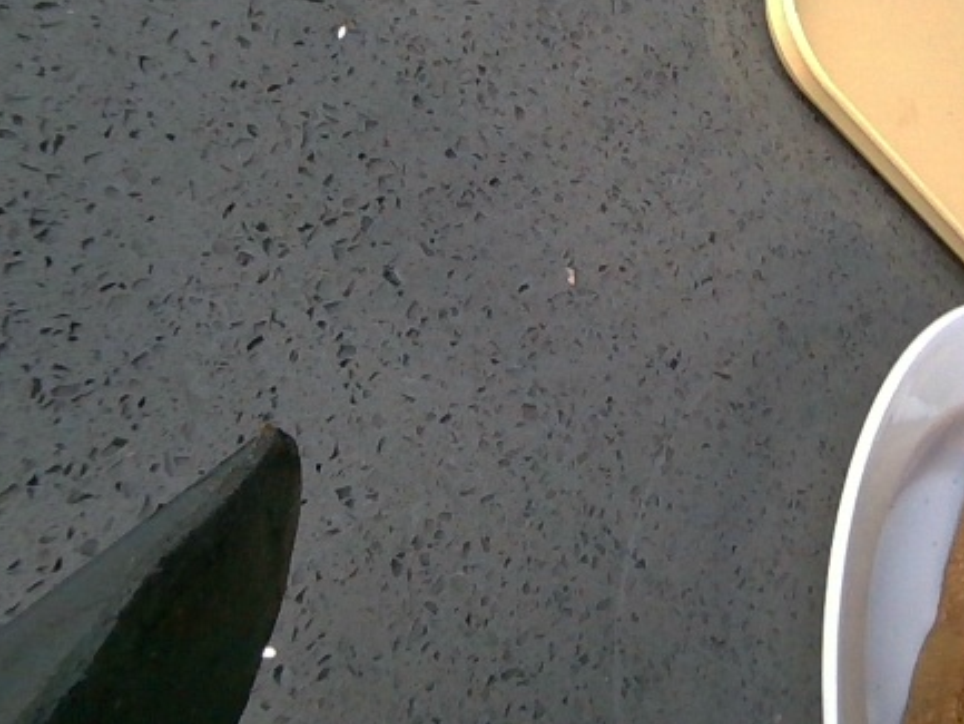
Lateral offset direction of the plate seen at (905,533) relative to the TCP: left or right?
right
The plate seen at (905,533): still ahead of the fingertips after they advance 14 centimetres in the direction they face? Return a boolean.
false
Using the camera on my hand, how far up or down is the plate seen at (905,533) from where I point in cm? Say it as you would aloud.
down: twelve centimetres
